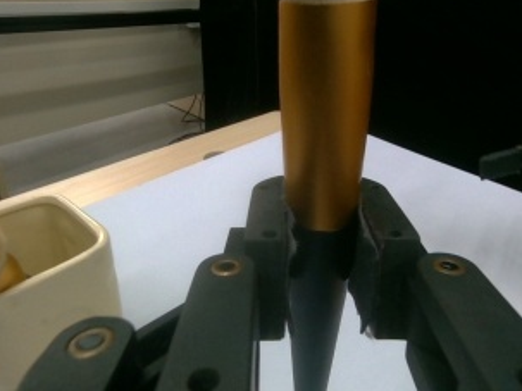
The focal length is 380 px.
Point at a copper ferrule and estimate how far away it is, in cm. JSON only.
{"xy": [324, 31], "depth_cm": 6.8}
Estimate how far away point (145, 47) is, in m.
1.634
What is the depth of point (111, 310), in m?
0.247
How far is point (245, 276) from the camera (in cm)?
6.8
